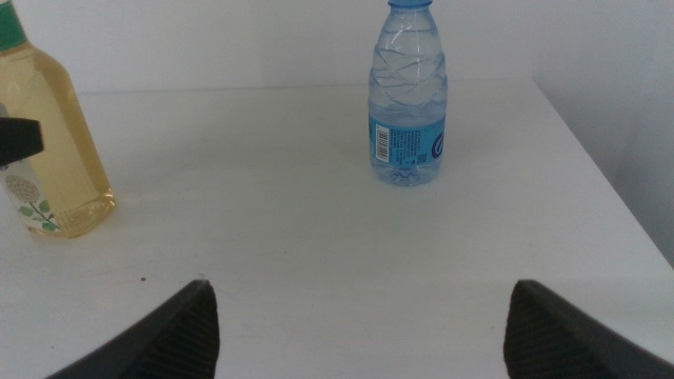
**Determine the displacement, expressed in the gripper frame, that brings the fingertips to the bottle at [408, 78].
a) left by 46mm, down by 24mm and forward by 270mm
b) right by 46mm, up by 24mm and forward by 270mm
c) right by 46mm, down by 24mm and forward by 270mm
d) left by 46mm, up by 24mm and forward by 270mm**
b

